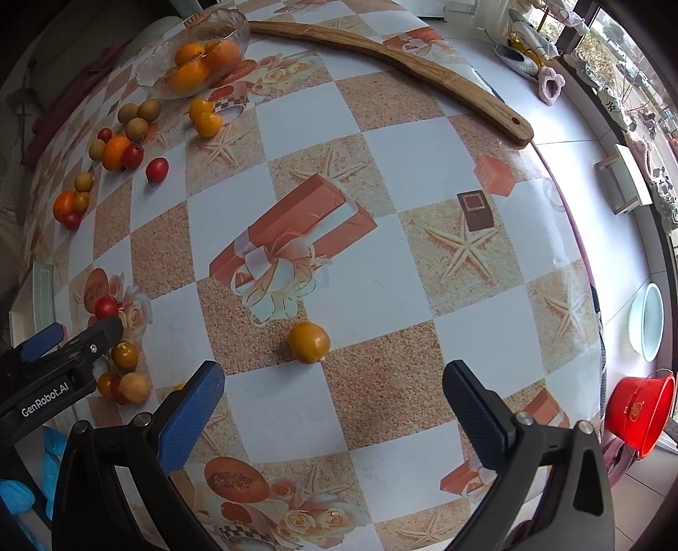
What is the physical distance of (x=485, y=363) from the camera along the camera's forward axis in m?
0.128

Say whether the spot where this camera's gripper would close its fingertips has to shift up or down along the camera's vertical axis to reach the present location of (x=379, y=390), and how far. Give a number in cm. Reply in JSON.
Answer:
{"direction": "down", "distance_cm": 1.9}

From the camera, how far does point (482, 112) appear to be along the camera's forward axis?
0.437 ft

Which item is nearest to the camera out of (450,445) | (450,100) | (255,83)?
(450,445)

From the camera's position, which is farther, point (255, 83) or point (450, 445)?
point (255, 83)

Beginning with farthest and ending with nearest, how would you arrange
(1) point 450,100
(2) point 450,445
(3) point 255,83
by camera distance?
(3) point 255,83 → (1) point 450,100 → (2) point 450,445

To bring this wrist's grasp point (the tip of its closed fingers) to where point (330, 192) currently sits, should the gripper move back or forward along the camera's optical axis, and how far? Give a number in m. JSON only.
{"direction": "forward", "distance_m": 0.020}

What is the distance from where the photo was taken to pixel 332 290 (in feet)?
0.472

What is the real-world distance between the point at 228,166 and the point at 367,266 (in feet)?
0.396

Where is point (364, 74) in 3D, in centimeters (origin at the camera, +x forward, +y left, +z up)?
(15.6, -2.5, 17.3)

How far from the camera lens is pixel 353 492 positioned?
0.417 ft

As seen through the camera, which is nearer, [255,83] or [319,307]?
[319,307]

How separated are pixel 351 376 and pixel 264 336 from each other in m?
0.054

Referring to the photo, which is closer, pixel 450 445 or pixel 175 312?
pixel 450 445

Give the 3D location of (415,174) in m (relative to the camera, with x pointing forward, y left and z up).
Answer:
(0.144, -0.051, 0.071)

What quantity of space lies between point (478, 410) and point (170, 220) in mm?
214

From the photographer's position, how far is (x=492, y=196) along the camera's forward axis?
0.446ft

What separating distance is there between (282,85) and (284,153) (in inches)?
3.08

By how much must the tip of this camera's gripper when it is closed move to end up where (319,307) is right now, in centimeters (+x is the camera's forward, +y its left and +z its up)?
(1.5, 0.9, 2.6)

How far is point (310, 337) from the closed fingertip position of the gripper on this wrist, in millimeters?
18

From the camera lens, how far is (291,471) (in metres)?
0.135

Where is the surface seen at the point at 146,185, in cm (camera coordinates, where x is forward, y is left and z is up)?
(16.9, 16.1, 9.0)

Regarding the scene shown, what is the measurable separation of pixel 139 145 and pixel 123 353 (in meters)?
0.182

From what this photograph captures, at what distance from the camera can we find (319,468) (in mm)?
133

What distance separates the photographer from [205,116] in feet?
0.493

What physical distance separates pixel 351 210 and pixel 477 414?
0.402 feet

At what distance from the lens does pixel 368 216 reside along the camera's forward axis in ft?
0.476
